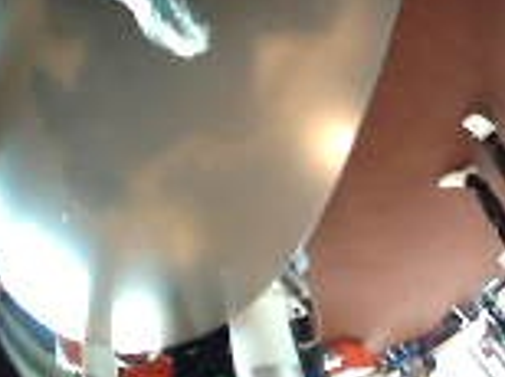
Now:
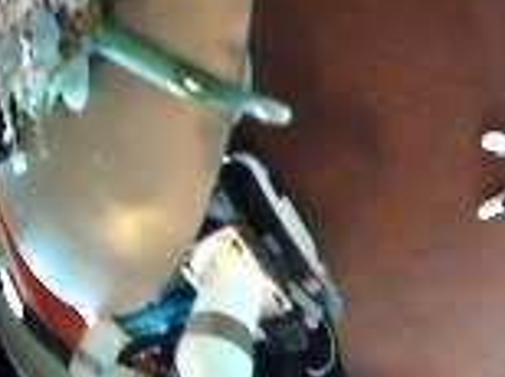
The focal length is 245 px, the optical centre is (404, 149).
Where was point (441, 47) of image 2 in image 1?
[460, 19]
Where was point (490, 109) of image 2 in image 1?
[480, 92]
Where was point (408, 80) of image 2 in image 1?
[418, 45]
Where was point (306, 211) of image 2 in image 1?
hidden
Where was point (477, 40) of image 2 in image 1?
[496, 22]
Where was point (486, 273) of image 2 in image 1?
[429, 232]
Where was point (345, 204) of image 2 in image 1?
hidden
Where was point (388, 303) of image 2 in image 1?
[339, 248]
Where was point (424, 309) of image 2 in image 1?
[369, 256]
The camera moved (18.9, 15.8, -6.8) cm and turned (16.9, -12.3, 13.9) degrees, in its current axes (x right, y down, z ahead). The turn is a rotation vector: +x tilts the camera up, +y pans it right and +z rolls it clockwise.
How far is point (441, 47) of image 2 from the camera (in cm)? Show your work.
Match in image 1: (460, 19)
Lens distortion: too large to triangulate
Depth by eye ≈ 116.4 cm
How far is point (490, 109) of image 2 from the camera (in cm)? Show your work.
Match in image 1: (480, 92)
Lens distortion: small
Corrected for the turn = (480, 92) rotated by (-16.9, 12.3, -13.9) degrees = (530, 139)
Parallax in x = 530 − 490 = 40 px
Pixels from centre = 530 − 404 = 126 px
Depth = (focal length × move right − pixels from centre × move ahead) / parallax = (245 × 18.9 − 126 × (-6.8)) / 40 = (4630.5 − (-856.8)) / 40 = 5487.3 / 40 = 137.2 cm
